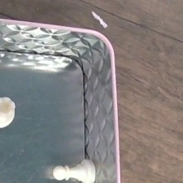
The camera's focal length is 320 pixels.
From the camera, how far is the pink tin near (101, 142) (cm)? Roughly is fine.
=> Approximately 18 centimeters
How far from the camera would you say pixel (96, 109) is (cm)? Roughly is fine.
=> Approximately 19 centimeters
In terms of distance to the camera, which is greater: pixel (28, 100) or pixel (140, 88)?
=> Pixel (140, 88)
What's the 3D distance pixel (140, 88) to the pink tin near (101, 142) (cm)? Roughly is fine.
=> Approximately 7 centimeters
